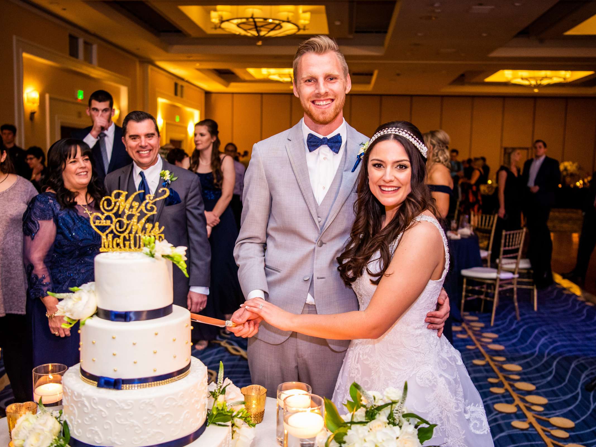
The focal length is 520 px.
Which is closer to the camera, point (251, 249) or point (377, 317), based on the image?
point (377, 317)

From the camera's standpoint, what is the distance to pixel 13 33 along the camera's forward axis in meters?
7.46

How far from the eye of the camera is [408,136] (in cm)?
189

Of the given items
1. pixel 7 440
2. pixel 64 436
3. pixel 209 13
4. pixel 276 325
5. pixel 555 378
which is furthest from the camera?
pixel 209 13

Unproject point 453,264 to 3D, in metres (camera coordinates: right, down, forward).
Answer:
(0.69, 0.18, 2.32)

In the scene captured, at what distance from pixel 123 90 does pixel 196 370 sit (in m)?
11.3

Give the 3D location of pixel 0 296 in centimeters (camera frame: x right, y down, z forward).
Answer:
(-195, 48, 336)

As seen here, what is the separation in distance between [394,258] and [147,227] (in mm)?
875

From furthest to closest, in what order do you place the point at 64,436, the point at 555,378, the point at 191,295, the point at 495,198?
the point at 495,198, the point at 555,378, the point at 191,295, the point at 64,436

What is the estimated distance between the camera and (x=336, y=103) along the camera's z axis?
2.05 m

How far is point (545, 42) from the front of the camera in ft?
35.7

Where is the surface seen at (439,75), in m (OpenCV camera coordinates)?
(3.72, -3.90, 13.74)

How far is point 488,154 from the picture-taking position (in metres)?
18.2

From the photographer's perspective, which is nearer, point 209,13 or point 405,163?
point 405,163

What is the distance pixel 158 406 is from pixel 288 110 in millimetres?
17868

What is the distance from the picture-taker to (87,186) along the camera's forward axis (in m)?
2.78

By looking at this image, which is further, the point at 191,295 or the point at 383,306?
the point at 191,295

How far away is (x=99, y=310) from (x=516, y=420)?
3.33 meters

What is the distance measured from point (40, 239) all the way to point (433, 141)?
10.4 feet

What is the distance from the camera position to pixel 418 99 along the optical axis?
17946 mm

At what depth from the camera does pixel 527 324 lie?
19.7 ft

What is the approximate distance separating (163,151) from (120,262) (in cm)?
583

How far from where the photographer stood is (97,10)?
26.6 ft
